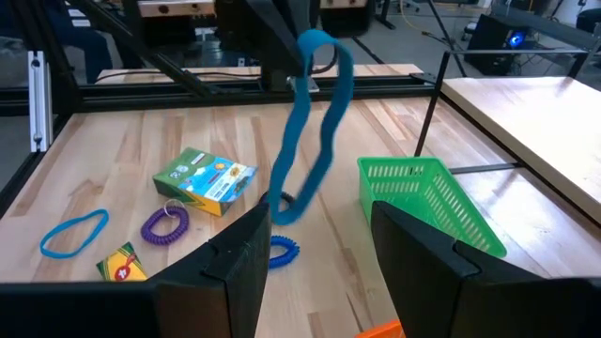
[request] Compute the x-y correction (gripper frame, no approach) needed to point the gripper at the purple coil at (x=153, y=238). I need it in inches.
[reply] left: 7, down: 5
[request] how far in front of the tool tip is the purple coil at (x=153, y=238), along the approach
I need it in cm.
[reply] 19
